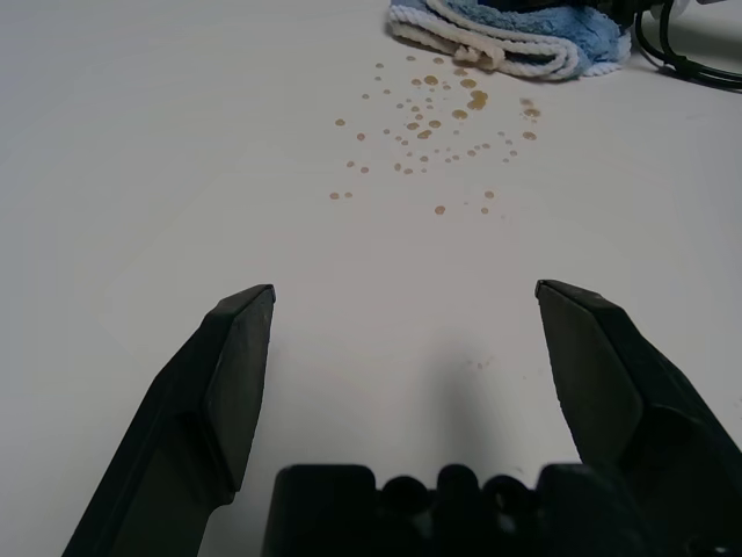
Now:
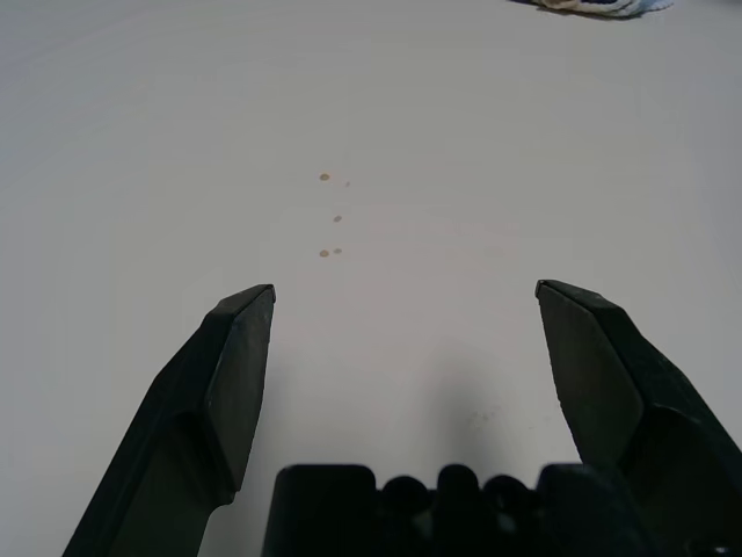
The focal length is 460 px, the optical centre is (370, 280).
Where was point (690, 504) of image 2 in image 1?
on the gripper
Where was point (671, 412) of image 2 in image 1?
on the gripper
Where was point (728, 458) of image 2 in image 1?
on the gripper
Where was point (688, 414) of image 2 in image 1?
on the gripper
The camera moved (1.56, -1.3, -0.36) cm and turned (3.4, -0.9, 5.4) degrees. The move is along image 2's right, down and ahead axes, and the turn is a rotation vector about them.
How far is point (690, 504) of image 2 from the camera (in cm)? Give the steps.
Match in image 1: it moves with the camera, so can't triangulate
Estimated depth ≈ 7.2 cm
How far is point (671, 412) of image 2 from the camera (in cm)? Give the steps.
Match in image 1: it moves with the camera, so can't triangulate
Estimated depth ≈ 7.6 cm
